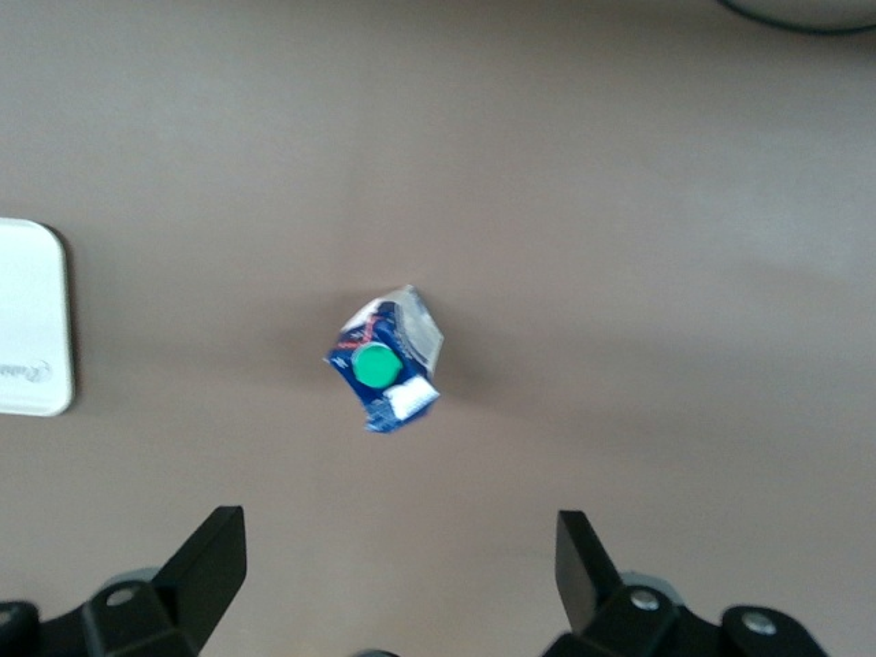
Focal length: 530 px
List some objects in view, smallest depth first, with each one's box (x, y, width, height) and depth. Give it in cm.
blue drink carton: [324, 286, 119, 147]; 40.7 cm
white plastic box: [0, 218, 74, 198]; 59.3 cm

